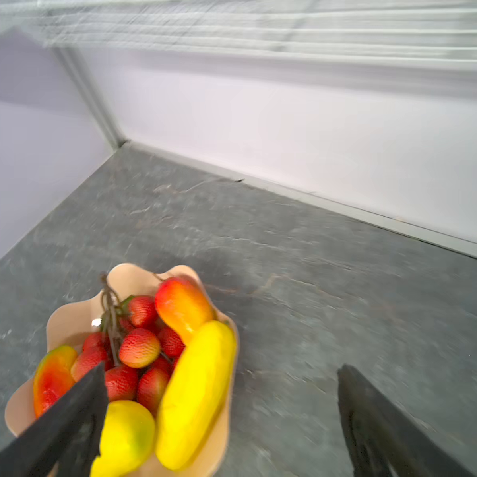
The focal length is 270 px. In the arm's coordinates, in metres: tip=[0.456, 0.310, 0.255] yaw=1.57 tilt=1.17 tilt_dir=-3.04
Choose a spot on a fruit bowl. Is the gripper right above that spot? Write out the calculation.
Fruit bowl: at (70, 322)
Going straight down, the gripper lands at: (271, 437)
Offset right in the picture ~ -0.242 m
Offset up in the picture ~ 0.115 m
Picture right, in the arm's axes = (cos(yaw), sin(yaw)) = (cos(1.57), sin(1.57)) = (0.001, 1.000)
Picture up, in the arm's axes = (-sin(yaw), cos(yaw)) = (-1.000, 0.001)
Move = offset right * picture right + offset up * picture up = -0.242 * (0.001, 1.000) + 0.115 * (-1.000, 0.001) = (-0.115, -0.242) m
Target = tip + move = (0.456, 0.310) + (-0.115, -0.242) = (0.341, 0.068) m
Length of the move = sqrt((-0.115)**2 + (-0.242)**2) = 0.268 m
Lined up (within 0.02 m)? 0.268 >= 0.02, so no
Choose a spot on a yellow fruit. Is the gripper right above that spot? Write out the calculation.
Yellow fruit: at (197, 388)
Going straight down, the gripper lands at: (271, 437)
Offset right in the picture ~ -0.054 m
Offset up in the picture ~ 0.028 m
Picture right, in the arm's axes = (cos(yaw), sin(yaw)) = (cos(1.57), sin(1.57)) = (0.001, 1.000)
Picture up, in the arm's axes = (-sin(yaw), cos(yaw)) = (-1.000, 0.001)
Move = offset right * picture right + offset up * picture up = -0.054 * (0.001, 1.000) + 0.028 * (-1.000, 0.001) = (-0.028, -0.054) m
Target = tip + move = (0.456, 0.310) + (-0.028, -0.054) = (0.428, 0.256) m
Length of the move = sqrt((-0.028)**2 + (-0.054)**2) = 0.061 m
Lined up (within 0.02 m)? 0.061 >= 0.02, so no
